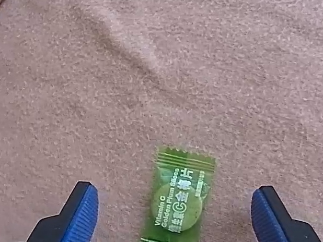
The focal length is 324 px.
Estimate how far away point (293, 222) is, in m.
0.087
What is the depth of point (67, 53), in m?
0.170
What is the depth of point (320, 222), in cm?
11.9
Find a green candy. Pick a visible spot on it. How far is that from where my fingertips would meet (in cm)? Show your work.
Where the fingertips would meet: pixel (172, 198), depth ≈ 12.9 cm
Green candy: pixel (177, 205), depth ≈ 12.8 cm
Forward = object depth - fingertip depth = 12.8 - 12.9 = -0.1 cm
Right of the fingertips ≈ 0.2 cm
Down from the fingertips ≈ 0.3 cm
Total distance = √(forward² + right² + down²) = √((-0.1)² + 0.2² + 0.3²) = 0.4 cm
